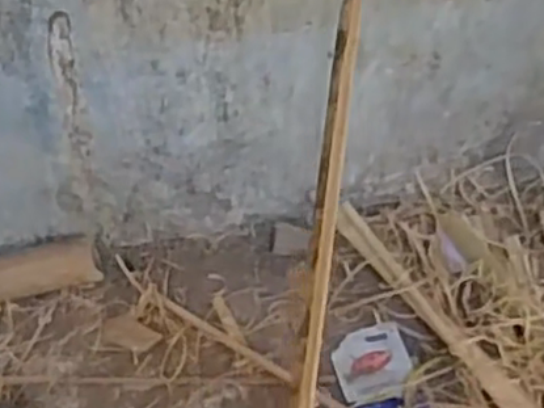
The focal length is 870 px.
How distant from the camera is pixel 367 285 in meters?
1.141

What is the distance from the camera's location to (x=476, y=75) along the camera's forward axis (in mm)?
1085

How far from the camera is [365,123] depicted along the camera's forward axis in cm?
110.8

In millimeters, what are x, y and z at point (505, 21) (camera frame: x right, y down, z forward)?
(266, -209, 1029)

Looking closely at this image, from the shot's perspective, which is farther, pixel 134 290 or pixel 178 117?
pixel 134 290

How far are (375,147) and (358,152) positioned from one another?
0.90 inches

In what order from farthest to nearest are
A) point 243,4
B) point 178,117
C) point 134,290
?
1. point 134,290
2. point 178,117
3. point 243,4

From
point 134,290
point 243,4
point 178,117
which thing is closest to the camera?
point 243,4

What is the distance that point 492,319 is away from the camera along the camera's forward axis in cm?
106.2

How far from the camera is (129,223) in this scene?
1164 millimetres

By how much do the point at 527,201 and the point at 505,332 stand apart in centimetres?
24.7

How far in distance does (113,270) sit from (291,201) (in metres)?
0.259

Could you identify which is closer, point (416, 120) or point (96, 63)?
point (96, 63)

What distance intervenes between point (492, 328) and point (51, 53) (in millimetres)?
601

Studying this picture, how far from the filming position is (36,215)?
3.643 feet

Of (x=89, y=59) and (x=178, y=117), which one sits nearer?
(x=89, y=59)

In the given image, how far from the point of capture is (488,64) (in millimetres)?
1075

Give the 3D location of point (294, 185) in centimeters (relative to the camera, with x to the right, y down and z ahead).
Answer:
(2.9, -2.4, 116.0)

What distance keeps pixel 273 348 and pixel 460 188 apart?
361 mm

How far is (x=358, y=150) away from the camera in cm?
114.3

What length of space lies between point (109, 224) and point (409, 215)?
1.354 ft

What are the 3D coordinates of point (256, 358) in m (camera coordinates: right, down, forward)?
(-0.020, 0.191, 1.068)

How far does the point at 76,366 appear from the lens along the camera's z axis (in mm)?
1071
